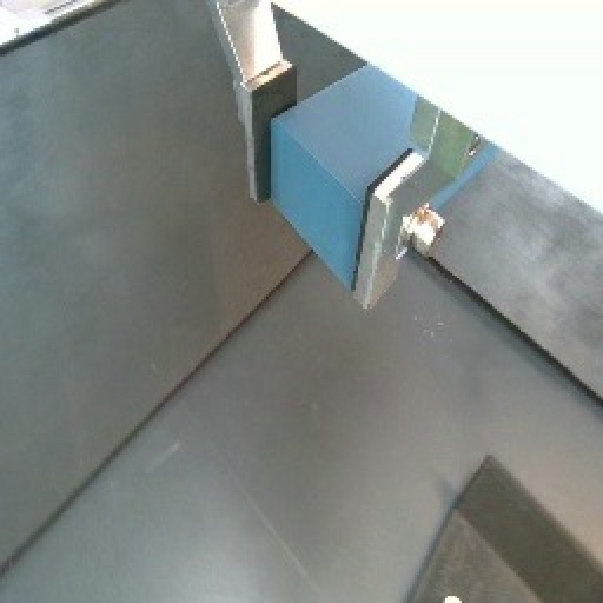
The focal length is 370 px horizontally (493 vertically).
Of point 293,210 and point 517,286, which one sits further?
point 517,286

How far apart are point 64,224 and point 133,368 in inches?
3.61

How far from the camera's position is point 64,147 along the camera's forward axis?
0.830ft

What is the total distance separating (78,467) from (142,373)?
0.066 m

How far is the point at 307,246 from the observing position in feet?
1.220

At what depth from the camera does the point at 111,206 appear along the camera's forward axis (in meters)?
0.272

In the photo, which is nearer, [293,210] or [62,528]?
[293,210]

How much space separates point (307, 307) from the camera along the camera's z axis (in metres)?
0.355

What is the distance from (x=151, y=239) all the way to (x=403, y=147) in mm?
215

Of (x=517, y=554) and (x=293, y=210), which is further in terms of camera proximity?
(x=517, y=554)

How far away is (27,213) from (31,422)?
10.7cm

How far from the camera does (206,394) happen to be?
1.026 ft

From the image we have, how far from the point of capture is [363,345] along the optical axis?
0.340 metres

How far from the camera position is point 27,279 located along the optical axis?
0.246 m

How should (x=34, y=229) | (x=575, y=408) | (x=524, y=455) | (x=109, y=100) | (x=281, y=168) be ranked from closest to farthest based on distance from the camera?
(x=281, y=168) < (x=34, y=229) < (x=109, y=100) < (x=524, y=455) < (x=575, y=408)

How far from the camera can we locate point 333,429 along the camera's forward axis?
30.4 centimetres

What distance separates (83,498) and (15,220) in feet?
0.513

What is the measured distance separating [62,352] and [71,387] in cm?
2.0

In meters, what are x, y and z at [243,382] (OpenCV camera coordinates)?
(-0.044, 0.051, 0.319)

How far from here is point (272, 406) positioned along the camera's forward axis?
310 mm

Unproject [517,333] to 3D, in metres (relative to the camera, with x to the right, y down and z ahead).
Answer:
(0.213, 0.021, 0.349)

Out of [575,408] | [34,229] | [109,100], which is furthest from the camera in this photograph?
[575,408]

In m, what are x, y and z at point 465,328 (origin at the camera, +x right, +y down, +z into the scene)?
(0.164, 0.018, 0.352)
